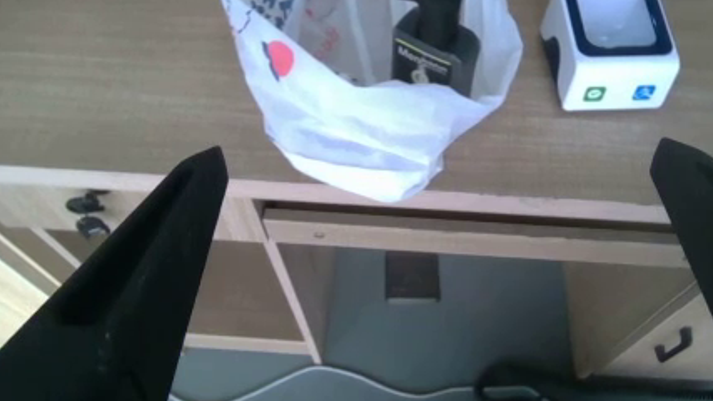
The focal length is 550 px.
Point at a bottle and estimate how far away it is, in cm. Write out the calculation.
Pixel: (436, 44)
Opposite edges: (394, 33), (480, 41)
Apparent size = √((480 - 394)² + (41 - 33)²) = 86 px
True size ≈ 6.5 cm
Depth = focal length × true size / apparent size = 550 × 6.5 / 86 = 41.6 cm
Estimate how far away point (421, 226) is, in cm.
55.3
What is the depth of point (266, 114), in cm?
42.5
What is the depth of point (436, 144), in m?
0.432
